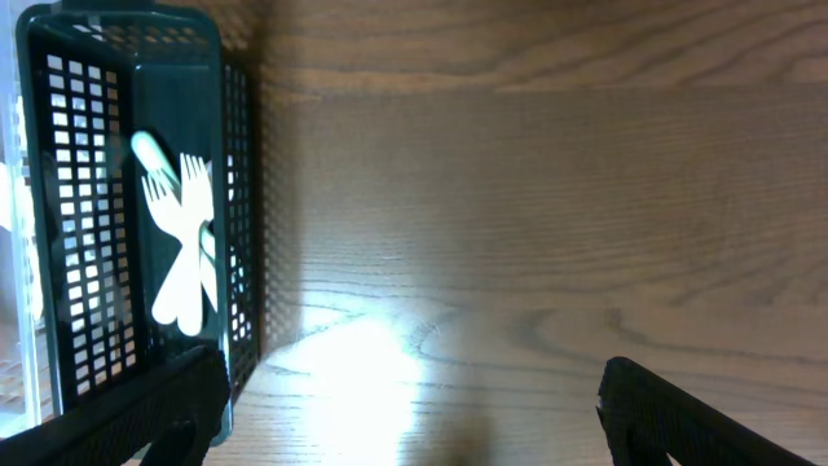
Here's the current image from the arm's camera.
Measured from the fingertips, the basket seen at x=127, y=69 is 36.8 centimetres away.
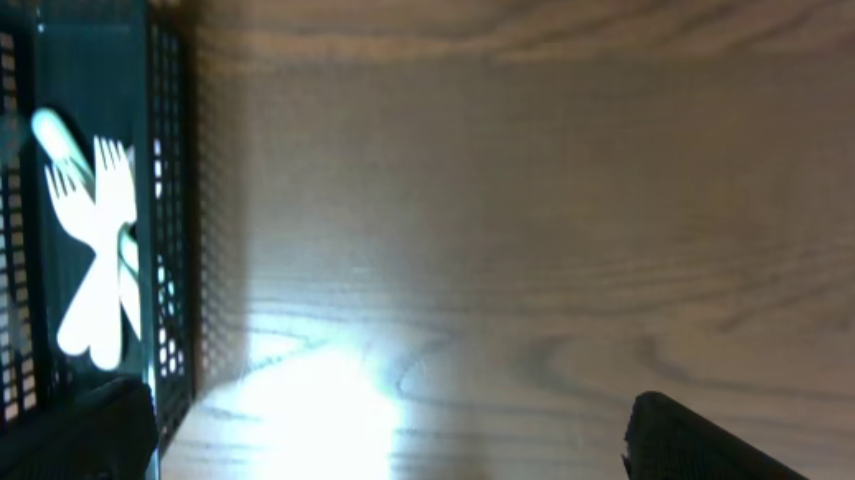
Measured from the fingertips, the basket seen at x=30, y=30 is 36.8 centimetres away.
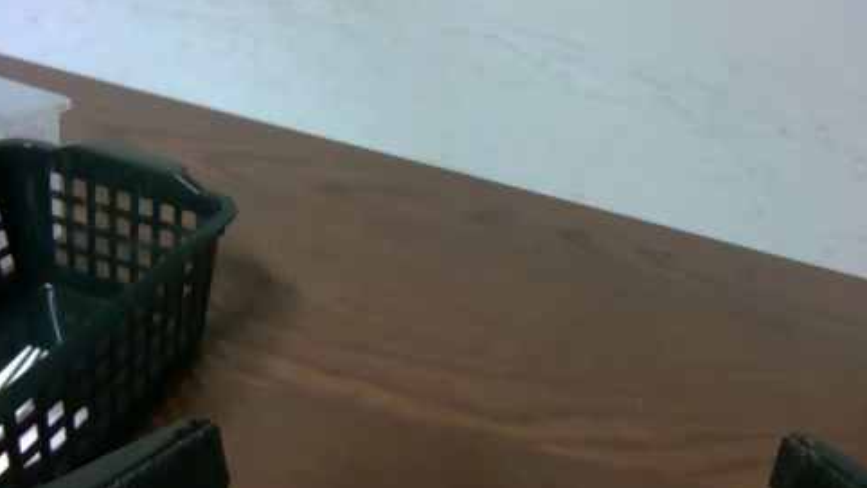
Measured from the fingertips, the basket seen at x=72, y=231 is 32.0 centimetres away.
